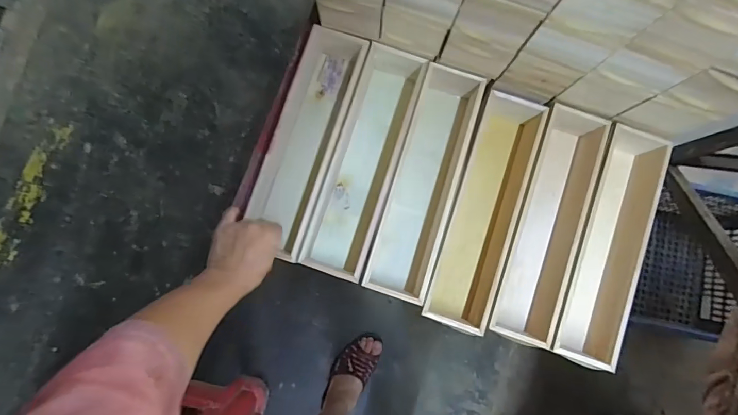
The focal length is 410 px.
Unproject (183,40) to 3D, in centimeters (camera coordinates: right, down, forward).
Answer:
(-52.6, -47.4, 116.0)

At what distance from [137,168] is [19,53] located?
1.328ft

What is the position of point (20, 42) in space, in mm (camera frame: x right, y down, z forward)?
(-896, -425, 1053)

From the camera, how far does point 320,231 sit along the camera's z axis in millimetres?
728

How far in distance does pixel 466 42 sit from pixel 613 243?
1.422ft

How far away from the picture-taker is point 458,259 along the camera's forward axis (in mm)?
733

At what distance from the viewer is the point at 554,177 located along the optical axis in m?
0.744

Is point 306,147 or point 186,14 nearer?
point 306,147

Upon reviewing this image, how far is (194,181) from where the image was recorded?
114.2 centimetres

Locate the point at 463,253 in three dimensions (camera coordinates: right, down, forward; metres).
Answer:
(0.167, 0.082, 0.734)

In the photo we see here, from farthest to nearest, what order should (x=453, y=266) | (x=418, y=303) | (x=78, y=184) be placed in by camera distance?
(x=78, y=184) > (x=453, y=266) > (x=418, y=303)

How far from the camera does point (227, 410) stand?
3.200 ft

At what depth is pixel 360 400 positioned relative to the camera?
111.1 cm

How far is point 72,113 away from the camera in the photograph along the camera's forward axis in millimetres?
1139

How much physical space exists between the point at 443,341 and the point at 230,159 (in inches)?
30.90

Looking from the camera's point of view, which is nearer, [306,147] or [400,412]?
[306,147]

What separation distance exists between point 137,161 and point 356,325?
0.761m

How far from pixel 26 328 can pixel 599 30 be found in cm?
144.9

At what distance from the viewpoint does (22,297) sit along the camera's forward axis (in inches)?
44.30

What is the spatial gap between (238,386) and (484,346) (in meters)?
0.662

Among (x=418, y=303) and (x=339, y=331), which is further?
(x=339, y=331)

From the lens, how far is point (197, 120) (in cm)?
115.9

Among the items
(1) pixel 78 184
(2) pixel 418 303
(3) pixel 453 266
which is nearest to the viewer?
(2) pixel 418 303
